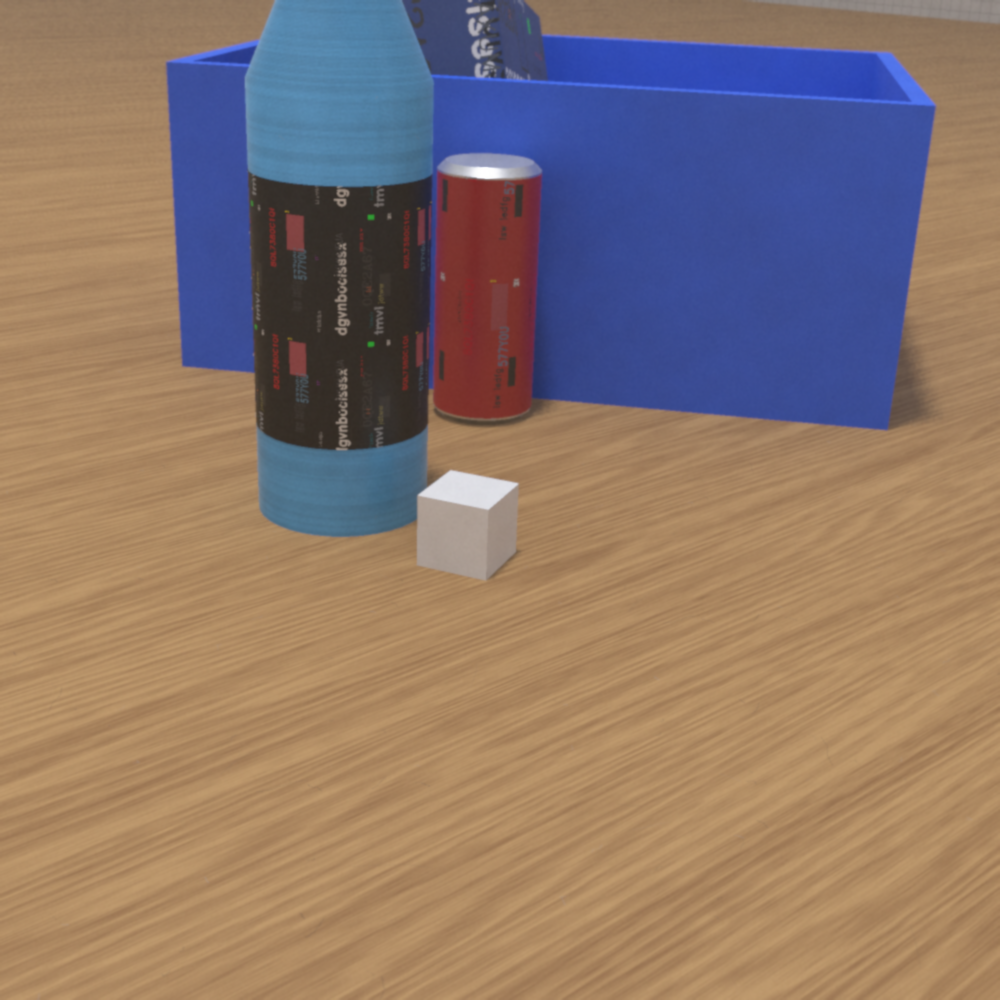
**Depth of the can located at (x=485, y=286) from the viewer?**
roughly 71.7 cm

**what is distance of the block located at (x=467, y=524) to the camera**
roughly 57.1 cm

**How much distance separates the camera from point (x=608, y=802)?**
roughly 43.7 cm

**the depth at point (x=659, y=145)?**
roughly 73.0 cm

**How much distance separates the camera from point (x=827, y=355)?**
roughly 75.6 cm

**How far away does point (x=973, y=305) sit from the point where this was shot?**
roughly 102.3 cm

